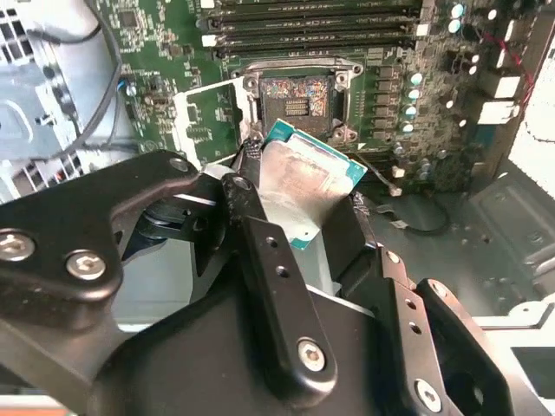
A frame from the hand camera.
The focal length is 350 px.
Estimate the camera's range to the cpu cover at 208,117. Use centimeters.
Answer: About 29.0 centimeters.
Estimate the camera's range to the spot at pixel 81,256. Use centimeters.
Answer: About 6.1 centimeters.
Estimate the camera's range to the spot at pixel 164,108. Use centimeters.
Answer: About 28.7 centimeters.
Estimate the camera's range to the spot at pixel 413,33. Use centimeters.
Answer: About 24.0 centimeters.
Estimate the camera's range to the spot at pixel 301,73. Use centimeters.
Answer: About 26.6 centimeters.
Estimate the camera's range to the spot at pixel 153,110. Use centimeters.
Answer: About 28.8 centimeters.
